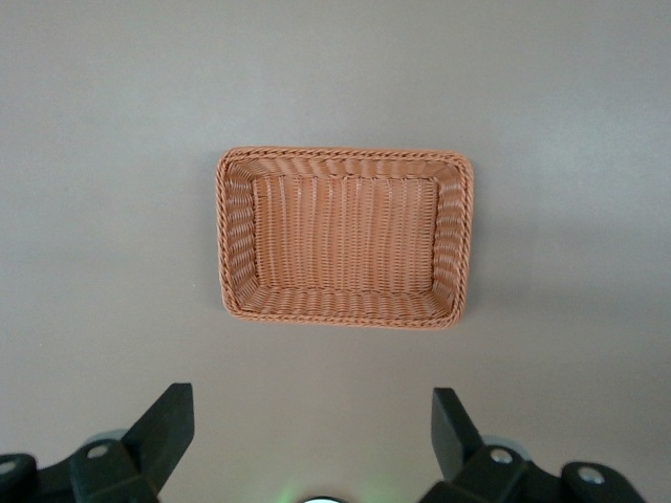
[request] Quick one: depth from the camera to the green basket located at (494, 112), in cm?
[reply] No green basket in this image
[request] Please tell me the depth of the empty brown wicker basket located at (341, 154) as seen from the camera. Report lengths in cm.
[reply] Roughly 53.5 centimeters
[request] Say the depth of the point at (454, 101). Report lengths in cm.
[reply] Roughly 57.1 centimeters
